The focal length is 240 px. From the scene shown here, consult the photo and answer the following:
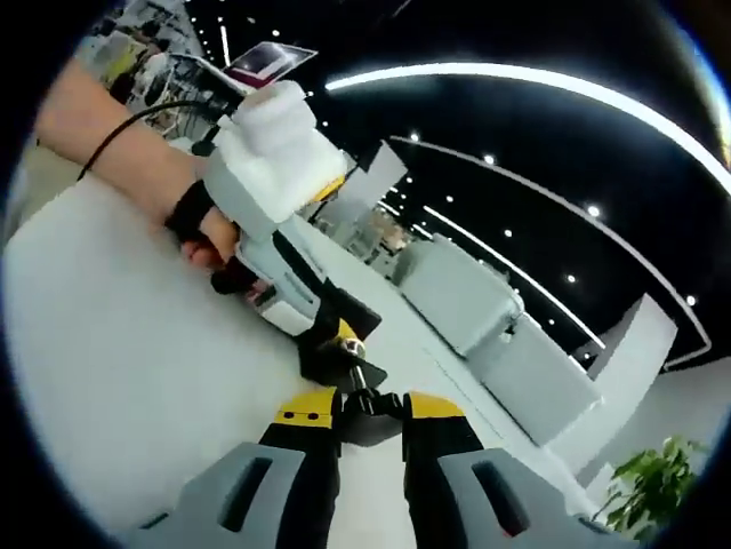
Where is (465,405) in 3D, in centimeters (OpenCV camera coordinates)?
(15.5, 22.3, 35.2)

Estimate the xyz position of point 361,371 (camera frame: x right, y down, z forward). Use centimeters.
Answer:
(-0.8, 5.8, 13.9)

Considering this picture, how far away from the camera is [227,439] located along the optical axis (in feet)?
0.214

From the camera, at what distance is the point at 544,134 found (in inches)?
73.41

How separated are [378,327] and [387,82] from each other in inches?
156.50

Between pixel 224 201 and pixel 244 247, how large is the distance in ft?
0.090

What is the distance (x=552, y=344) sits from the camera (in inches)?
21.19

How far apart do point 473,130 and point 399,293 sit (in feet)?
9.997

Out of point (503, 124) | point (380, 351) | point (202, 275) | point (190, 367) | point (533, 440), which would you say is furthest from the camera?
point (503, 124)

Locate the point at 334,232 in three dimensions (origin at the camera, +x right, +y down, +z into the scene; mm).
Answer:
(-648, -681, 3730)

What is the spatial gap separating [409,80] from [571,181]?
8.389 ft

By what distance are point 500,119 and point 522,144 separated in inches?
16.31

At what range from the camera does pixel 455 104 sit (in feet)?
8.261

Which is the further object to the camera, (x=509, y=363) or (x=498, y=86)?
(x=498, y=86)

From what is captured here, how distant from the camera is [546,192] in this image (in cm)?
228.5

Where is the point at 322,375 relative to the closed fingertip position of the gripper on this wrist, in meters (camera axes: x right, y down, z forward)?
(-0.045, 0.008, 0.014)

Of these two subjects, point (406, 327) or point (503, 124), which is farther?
point (503, 124)

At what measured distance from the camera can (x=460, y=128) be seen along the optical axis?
113.73 inches

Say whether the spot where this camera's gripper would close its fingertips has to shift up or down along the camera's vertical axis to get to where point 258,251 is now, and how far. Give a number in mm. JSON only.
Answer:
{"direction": "up", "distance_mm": 69}

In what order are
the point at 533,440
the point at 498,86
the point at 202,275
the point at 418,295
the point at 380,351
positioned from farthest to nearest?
the point at 498,86, the point at 418,295, the point at 533,440, the point at 380,351, the point at 202,275

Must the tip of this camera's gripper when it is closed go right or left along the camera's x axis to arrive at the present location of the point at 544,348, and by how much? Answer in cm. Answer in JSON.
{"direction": "right", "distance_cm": 47.8}

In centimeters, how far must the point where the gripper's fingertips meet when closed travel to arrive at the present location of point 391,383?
11.9

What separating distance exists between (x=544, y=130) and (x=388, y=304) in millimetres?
2790

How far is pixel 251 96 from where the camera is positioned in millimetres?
82

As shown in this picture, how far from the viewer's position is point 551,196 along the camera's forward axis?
7.347 feet

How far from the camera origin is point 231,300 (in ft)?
0.468

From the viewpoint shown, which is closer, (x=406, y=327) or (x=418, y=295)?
(x=406, y=327)
